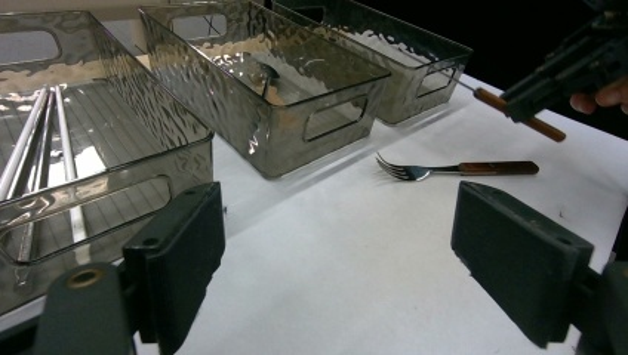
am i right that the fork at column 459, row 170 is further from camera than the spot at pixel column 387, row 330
yes
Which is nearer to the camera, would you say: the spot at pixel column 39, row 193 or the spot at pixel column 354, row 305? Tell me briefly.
The nearer one is the spot at pixel column 39, row 193.
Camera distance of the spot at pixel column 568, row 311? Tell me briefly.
Looks like 0.067 meters.
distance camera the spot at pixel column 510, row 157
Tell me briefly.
0.388 meters, roughly.
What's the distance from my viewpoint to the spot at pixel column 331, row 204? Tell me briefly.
About 0.283 meters.
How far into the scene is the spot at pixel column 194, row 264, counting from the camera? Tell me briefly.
It's roughly 0.077 meters from the lens.
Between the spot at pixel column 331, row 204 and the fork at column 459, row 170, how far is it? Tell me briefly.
Around 0.154 meters.
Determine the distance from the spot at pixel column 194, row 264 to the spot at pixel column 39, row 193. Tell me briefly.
About 0.128 meters, straight-line.
